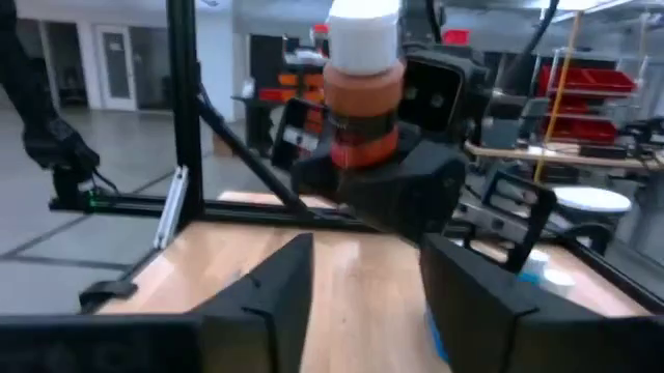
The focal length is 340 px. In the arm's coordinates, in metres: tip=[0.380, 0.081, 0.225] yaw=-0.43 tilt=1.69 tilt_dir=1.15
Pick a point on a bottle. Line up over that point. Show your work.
Bottle: pixel (363, 98)
Spot straight below the gripper: below the picture
Error right in the picture ~ 0.001 m
Error up in the picture ~ 0.067 m
Picture right, in the arm's axes = (cos(yaw), sin(yaw)) = (cos(-0.43), sin(-0.43)) = (0.909, -0.417)
Picture up, in the arm's axes = (-sin(yaw), cos(yaw)) = (0.417, 0.909)
Move = error right * picture right + error up * picture up = 0.001 * (0.909, -0.417) + 0.067 * (0.417, 0.909) = (0.029, 0.060) m
Target = tip + move = (0.380, 0.081) + (0.029, 0.060) = (0.409, 0.141) m
Distance to move = sqrt(0.029**2 + 0.060**2) = 0.067 m
Lined up already (within 0.02 m)? 0.067 >= 0.02, so no
